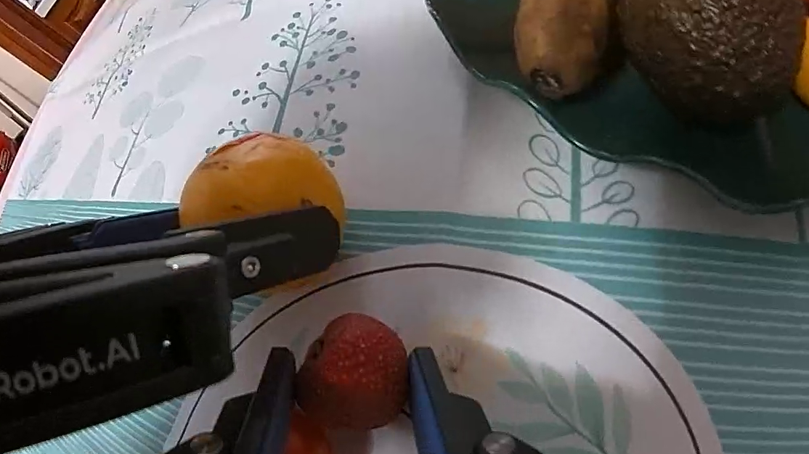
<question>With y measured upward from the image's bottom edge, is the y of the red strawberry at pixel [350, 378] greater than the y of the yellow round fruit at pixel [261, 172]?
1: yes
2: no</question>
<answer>2: no</answer>
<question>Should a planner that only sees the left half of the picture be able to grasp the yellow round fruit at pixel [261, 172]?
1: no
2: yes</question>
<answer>2: yes</answer>
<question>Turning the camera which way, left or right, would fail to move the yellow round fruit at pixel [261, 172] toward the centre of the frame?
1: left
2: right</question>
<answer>2: right</answer>
